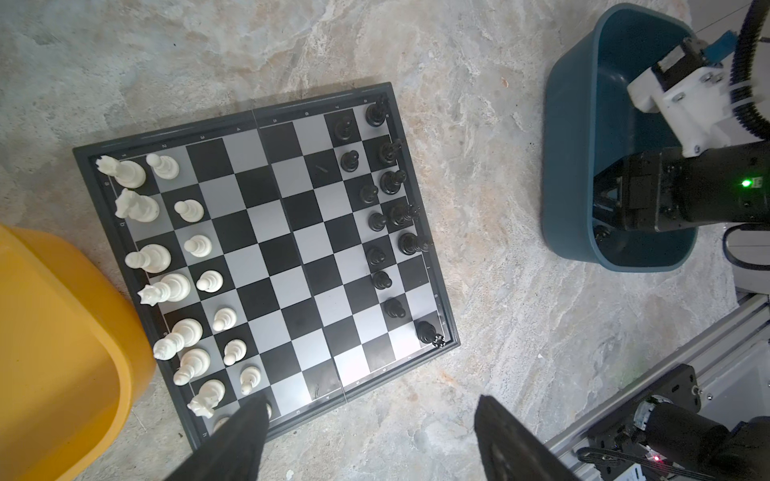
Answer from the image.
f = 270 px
Q: To turn away from the pawn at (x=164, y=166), should the wrist camera pan left or right?
(1) right
(2) left
A: (1) right
Q: Suppose a toy car drives from the pawn straight to the photo's left side. Does it have to cross the middle of the photo?
(1) no
(2) yes
A: (1) no
